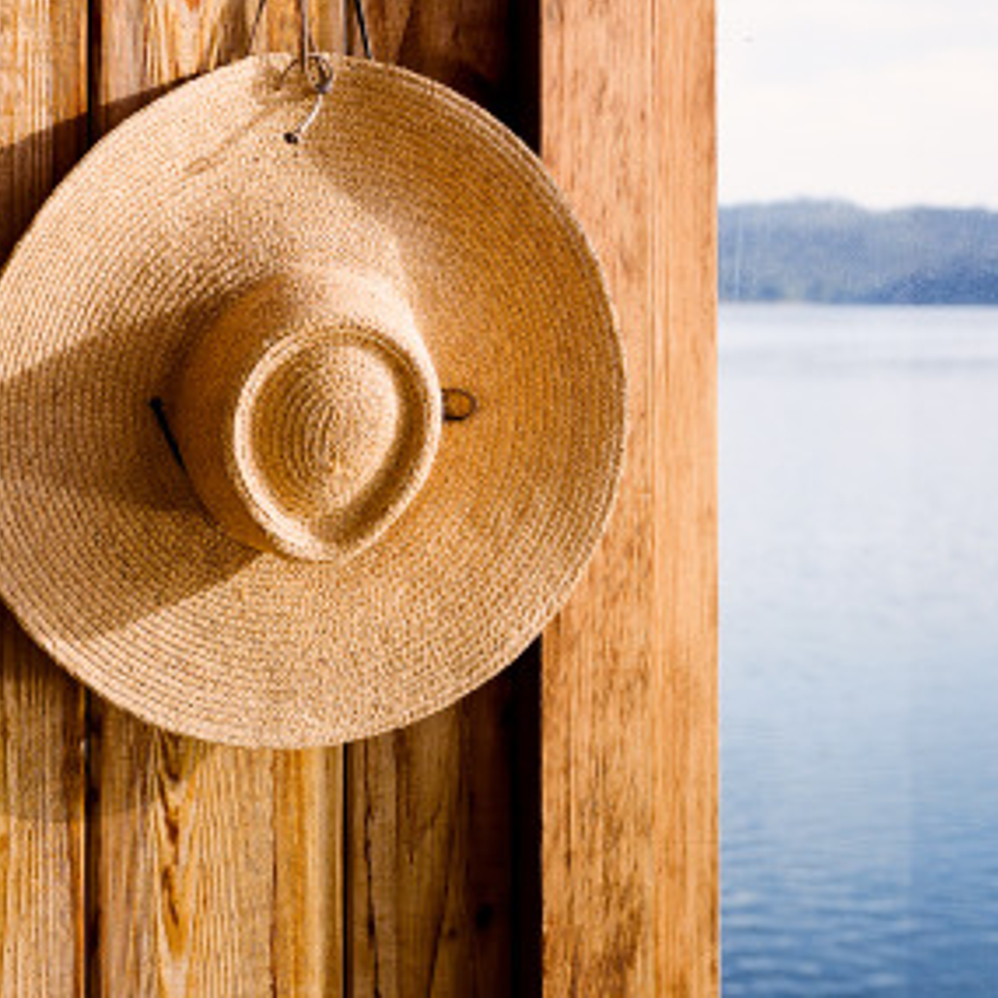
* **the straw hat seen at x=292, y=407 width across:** 0.4 meters
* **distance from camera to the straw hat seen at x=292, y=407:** 1.4 meters
